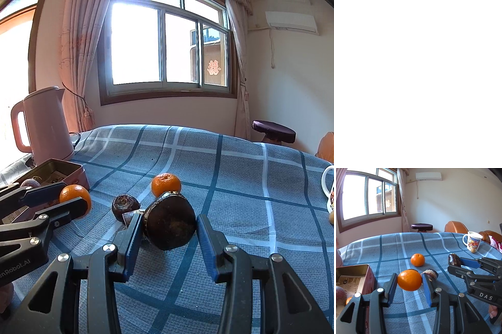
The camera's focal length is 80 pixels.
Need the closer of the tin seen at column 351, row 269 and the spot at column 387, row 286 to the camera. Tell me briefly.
Going with the spot at column 387, row 286.

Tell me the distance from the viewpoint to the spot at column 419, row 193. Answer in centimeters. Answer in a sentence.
The depth is 201.3 centimeters.

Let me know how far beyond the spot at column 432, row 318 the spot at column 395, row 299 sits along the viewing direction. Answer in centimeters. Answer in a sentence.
I'd say 3.5 centimeters.

